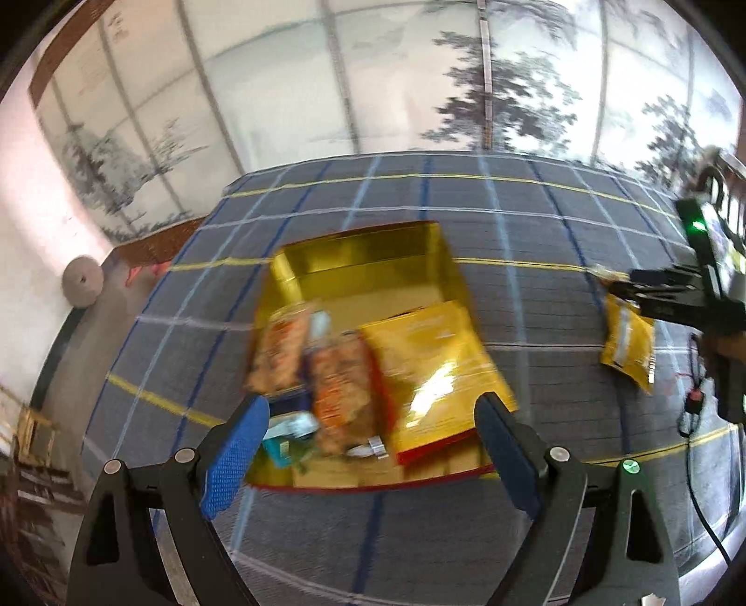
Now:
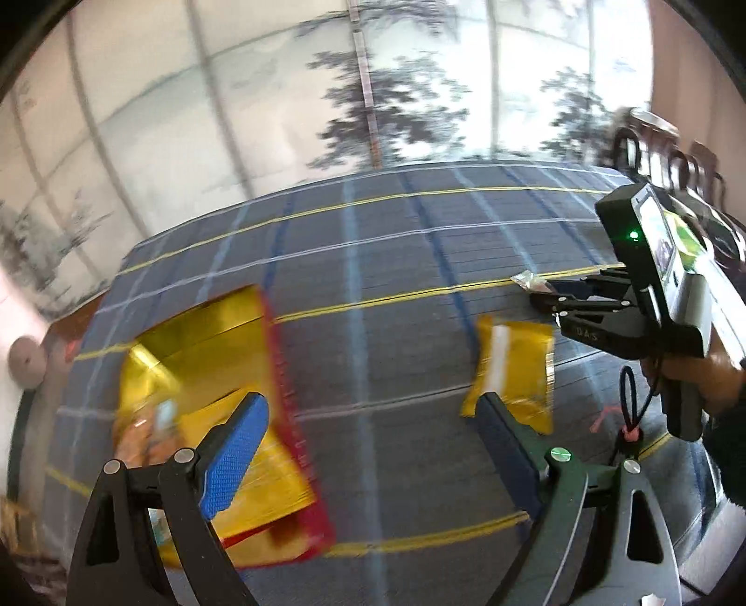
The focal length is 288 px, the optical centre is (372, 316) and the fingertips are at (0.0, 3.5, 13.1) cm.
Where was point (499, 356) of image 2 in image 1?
[623, 329]
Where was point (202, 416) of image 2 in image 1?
[388, 327]
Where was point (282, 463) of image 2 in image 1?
[491, 371]
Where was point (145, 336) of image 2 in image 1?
[292, 248]
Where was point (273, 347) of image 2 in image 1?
[460, 276]
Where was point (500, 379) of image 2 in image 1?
[625, 345]
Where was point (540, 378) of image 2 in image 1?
[647, 354]
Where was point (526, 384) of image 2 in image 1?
[639, 355]
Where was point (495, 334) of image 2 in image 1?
[620, 312]
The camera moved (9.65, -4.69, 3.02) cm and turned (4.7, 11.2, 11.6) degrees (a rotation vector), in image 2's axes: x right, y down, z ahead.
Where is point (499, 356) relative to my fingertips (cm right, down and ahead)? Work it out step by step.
Same point in image 1: (623, 329)
Lens distortion: too large to triangulate
Depth ≈ 20.4 cm
Right of the camera ≈ 9.8 cm
Down from the camera ≈ 3.0 cm
From the fingertips = (right, down, depth) − fingertips = (9.8, 3.0, 20.4) − (0.0, 3.5, 13.1) = (9.8, -0.5, 7.3) cm
Is that point where the fingertips would close? no
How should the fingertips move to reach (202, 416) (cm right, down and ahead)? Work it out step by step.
Same point in image 1: (388, 327)
Lens distortion: too large to triangulate
Depth ≈ 16.4 cm
Right of the camera ≈ -11.6 cm
Down from the camera ≈ 6.9 cm
From the fingertips = (right, down, depth) − fingertips = (-11.6, 6.9, 16.4) − (0.0, 3.5, 13.1) = (-11.6, 3.4, 3.3) cm
Is that point where the fingertips would close? no
